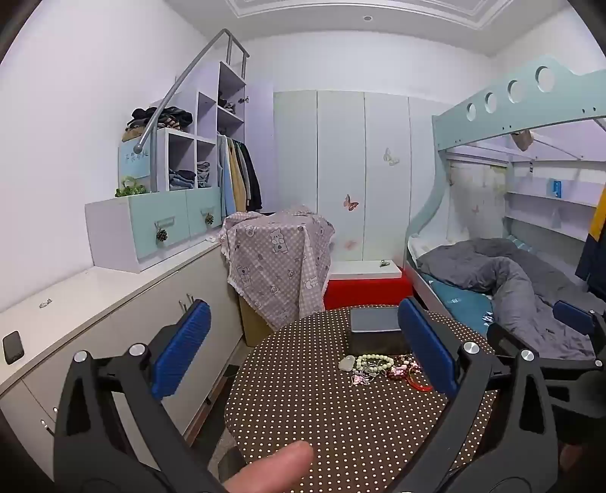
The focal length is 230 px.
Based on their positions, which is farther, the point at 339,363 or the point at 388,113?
the point at 388,113

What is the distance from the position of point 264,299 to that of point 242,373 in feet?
3.009

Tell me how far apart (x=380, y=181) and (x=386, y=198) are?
5.97 inches

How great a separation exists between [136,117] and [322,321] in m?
1.232

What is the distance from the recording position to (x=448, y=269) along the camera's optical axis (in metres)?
1.329

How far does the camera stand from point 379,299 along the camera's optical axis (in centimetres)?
164.1

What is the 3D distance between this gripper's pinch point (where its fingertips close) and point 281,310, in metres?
1.215

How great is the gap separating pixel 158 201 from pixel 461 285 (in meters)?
1.664

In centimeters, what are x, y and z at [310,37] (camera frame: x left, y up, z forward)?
(-5.5, 180.0, 157.8)

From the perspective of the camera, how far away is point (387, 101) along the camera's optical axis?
5.402 ft

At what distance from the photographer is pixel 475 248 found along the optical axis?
4.658ft

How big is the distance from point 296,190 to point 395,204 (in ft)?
2.716

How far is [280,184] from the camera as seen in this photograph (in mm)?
1889

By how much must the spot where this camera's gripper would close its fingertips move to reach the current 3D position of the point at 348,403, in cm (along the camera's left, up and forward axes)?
(-7.3, -24.3, 17.7)

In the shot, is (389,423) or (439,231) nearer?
(389,423)

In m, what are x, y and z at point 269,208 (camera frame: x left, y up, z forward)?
(0.277, 0.206, 1.846)

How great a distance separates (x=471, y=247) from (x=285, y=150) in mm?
1667

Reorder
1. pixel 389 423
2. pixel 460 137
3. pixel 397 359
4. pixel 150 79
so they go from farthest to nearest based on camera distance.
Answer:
pixel 460 137
pixel 150 79
pixel 397 359
pixel 389 423

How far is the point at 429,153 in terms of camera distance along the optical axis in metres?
1.692

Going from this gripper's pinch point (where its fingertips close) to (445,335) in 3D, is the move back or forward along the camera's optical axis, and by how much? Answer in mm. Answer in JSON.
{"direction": "back", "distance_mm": 57}

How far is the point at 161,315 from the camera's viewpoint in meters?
0.685

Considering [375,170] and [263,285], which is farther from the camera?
[375,170]

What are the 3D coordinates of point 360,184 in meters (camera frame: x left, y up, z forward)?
(-0.450, 0.405, 1.830)

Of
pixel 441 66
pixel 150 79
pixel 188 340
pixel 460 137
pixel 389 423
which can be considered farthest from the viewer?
pixel 441 66

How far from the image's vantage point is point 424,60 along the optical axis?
1.505m

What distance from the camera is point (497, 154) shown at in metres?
1.543

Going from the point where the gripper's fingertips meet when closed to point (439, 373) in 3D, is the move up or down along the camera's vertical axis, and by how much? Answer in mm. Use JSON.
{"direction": "down", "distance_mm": 17}
